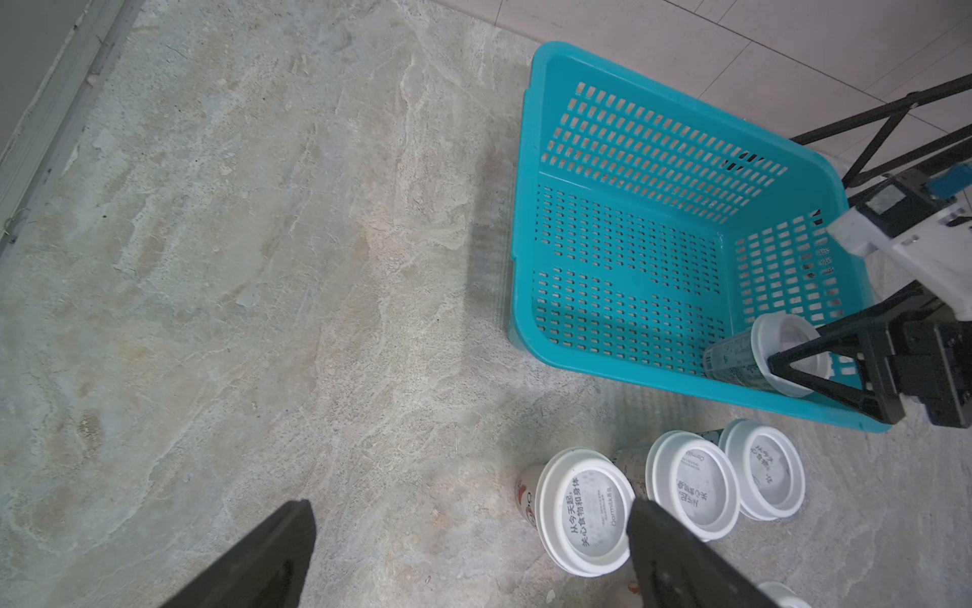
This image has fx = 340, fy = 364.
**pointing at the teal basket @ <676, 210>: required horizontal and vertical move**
Translate 9.5 inches right and 0.5 inches up.

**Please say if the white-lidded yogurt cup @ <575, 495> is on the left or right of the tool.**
Going by the photo, right.

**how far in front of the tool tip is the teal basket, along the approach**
It's 13.8 inches.

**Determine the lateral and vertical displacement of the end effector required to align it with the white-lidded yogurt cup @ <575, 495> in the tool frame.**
Shift 2.7 inches right and 4.4 inches down.

